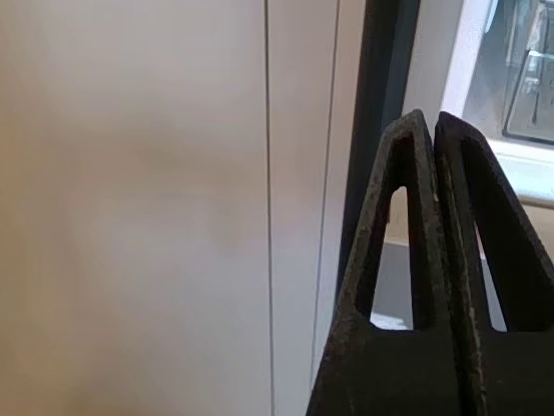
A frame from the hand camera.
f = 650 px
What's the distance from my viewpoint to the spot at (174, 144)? The camera depth at the spot at (174, 144) is 60.2 centimeters.
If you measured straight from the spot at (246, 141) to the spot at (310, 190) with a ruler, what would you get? Between the spot at (246, 141) and the spot at (310, 190), the distance is 7.4 centimeters.
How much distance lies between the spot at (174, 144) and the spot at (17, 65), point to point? The segment joining the spot at (174, 144) and the spot at (17, 65) has a length of 14.0 centimeters.
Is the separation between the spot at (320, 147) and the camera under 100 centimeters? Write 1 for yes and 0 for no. 1
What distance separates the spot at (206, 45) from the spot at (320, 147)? The 3D distance between the spot at (206, 45) and the spot at (320, 147) comes to 12.7 centimeters.
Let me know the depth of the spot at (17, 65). The distance from the camera to the spot at (17, 65) is 56.2 centimeters.
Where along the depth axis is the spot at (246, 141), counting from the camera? The camera is separated from the spot at (246, 141) by 57.5 centimeters.
